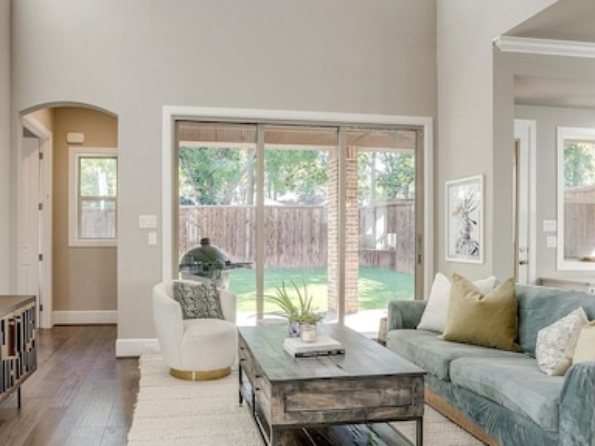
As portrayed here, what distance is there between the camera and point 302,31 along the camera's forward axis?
5.03 m

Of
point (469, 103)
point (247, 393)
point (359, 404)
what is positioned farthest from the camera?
point (469, 103)

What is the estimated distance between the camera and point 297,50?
5.02 m

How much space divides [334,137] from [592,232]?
3061 millimetres

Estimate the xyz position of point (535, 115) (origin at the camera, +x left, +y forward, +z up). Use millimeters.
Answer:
(-2506, 5483, 1145)

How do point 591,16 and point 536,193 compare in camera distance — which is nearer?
point 591,16

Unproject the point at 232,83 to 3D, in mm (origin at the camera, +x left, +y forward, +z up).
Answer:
(685, 4810, 1424)

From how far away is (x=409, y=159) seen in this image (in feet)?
18.0

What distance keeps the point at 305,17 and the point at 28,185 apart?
3645 mm

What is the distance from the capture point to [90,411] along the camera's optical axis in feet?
9.71

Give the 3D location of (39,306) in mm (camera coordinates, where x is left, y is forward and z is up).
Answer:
(3126, 5351, -1015)

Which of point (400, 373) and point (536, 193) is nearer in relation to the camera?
point (400, 373)

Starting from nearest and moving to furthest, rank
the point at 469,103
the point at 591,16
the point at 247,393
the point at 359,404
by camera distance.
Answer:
1. the point at 359,404
2. the point at 247,393
3. the point at 591,16
4. the point at 469,103

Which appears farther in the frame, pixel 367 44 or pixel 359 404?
pixel 367 44

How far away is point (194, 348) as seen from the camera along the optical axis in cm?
352

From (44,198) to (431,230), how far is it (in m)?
4.52

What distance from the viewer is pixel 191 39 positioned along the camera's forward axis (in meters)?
4.71

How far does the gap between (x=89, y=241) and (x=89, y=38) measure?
250 cm

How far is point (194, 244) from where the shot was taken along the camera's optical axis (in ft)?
15.7

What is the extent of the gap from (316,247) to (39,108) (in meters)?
3.18

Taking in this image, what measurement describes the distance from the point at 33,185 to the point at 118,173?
1.58 m

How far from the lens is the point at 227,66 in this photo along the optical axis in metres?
4.80

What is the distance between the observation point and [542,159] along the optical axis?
546 cm
